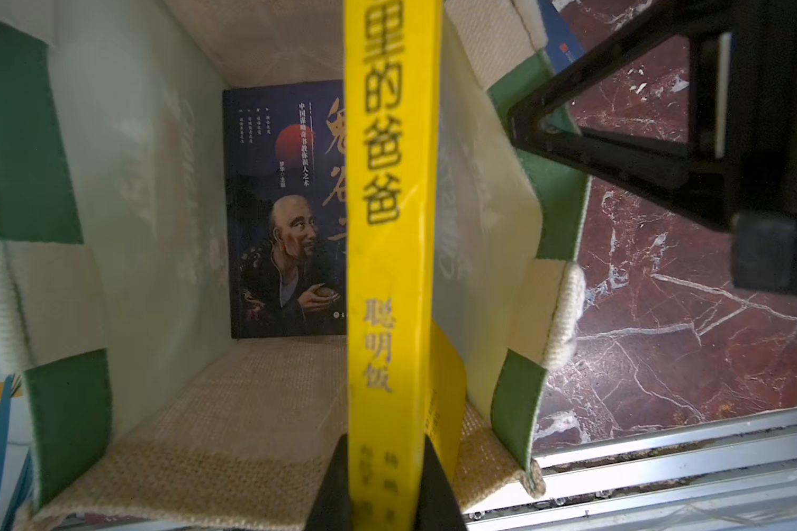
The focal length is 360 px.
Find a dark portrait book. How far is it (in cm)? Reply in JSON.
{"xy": [283, 140], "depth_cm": 31.0}
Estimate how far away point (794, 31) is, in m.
0.073
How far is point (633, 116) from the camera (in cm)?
34.7
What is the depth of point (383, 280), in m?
0.062
